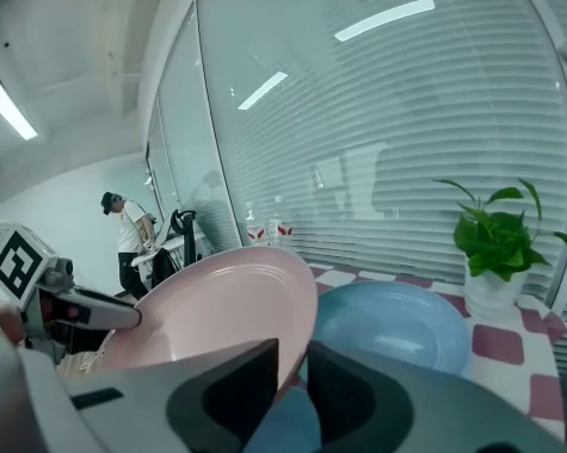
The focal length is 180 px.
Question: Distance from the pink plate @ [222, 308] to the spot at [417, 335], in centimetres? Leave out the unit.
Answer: 26.9

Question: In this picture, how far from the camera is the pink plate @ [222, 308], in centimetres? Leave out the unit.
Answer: 17.1

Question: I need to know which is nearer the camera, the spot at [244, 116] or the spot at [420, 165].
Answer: spot at [420, 165]

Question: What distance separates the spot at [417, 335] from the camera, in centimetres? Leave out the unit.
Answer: 19.0

